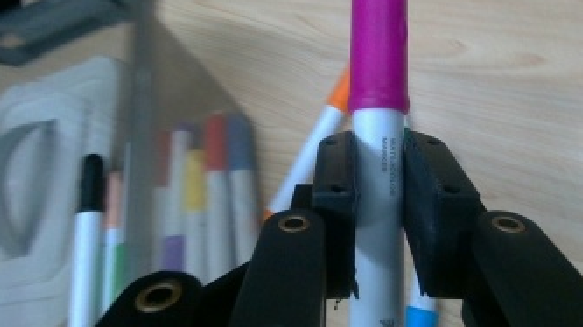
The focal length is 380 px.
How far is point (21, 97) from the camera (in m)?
0.386
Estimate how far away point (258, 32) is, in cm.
32.4
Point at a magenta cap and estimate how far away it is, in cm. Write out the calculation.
Location: (377, 35)
Endpoints: (351, 33), (407, 33)
Size in pixels = 407 − 351 = 56 px
Real size ≈ 1.6 cm
Distance from the camera = focal length × real size / size in pixels = 380 × 1.6 / 56 = 10.9 cm
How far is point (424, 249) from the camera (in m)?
0.080
